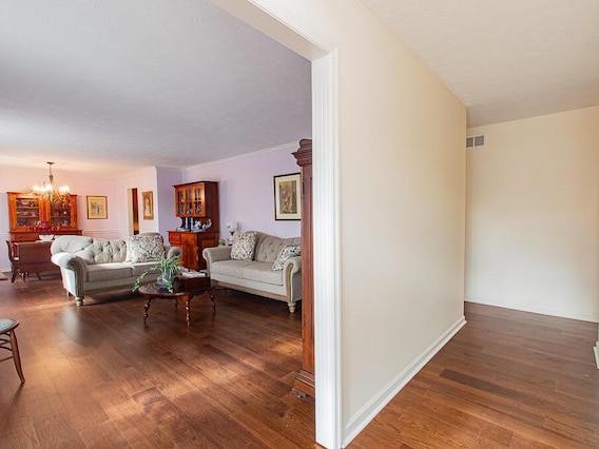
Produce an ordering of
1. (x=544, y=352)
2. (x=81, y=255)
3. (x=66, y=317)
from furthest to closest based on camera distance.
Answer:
(x=81, y=255) > (x=66, y=317) > (x=544, y=352)

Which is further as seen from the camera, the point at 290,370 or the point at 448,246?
the point at 448,246

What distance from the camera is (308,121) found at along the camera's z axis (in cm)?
407

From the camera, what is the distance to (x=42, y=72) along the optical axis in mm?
2578

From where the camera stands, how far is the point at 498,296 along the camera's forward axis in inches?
161

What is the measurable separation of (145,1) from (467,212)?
170 inches

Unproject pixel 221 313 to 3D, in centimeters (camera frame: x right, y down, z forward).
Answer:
(-101, 117, 408)

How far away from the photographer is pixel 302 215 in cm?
219

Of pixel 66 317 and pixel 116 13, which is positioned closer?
pixel 116 13

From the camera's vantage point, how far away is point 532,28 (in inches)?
75.9

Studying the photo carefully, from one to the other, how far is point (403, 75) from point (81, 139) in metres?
4.84

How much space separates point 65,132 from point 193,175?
3370 millimetres

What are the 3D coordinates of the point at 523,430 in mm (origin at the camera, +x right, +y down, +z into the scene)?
(1347, 1235, 1779)

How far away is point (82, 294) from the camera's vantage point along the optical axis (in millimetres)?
4576

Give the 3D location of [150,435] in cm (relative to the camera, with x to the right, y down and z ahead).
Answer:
(-87, 124, 183)

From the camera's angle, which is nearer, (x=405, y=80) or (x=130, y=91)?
(x=405, y=80)

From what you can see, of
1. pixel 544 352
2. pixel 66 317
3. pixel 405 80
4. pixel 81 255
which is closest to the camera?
pixel 405 80

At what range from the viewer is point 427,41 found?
6.85ft

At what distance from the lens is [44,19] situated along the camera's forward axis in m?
1.89

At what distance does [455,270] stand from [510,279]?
1394 mm

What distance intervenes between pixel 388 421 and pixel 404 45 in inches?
99.4

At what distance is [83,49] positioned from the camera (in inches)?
87.1

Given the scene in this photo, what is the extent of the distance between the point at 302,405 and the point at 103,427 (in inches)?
48.1
